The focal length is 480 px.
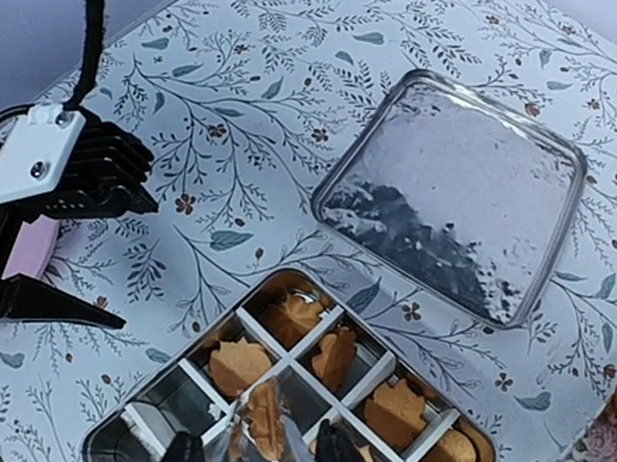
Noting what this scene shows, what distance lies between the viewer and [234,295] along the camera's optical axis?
34.1 cm

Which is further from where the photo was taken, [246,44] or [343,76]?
[246,44]

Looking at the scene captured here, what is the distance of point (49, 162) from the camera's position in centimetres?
16.2

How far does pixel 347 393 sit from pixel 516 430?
0.408 feet

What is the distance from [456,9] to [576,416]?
16.23 inches

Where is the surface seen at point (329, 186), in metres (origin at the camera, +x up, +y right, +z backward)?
(0.035, 0.017, -0.375)

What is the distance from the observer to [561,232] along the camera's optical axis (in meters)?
0.346

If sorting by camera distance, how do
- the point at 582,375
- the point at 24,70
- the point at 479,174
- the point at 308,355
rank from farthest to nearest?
1. the point at 24,70
2. the point at 479,174
3. the point at 582,375
4. the point at 308,355

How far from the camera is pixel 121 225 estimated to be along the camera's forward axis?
371mm

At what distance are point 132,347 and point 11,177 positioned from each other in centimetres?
19.0

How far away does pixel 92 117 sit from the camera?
180mm

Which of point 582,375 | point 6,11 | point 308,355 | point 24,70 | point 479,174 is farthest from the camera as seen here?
point 24,70

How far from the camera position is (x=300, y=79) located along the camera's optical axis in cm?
43.0

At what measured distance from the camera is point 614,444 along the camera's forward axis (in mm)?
272

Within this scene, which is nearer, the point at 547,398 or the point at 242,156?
the point at 547,398

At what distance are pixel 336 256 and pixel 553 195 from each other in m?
0.186

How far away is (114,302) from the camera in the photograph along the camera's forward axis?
341mm

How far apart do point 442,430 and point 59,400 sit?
10.39 inches

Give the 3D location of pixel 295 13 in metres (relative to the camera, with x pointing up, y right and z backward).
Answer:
(0.231, -0.010, -0.475)

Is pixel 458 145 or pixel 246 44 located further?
pixel 246 44

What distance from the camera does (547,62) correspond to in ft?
1.413

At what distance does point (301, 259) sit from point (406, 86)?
0.192 m

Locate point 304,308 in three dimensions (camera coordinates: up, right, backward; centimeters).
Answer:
(-5.2, -0.2, -31.8)
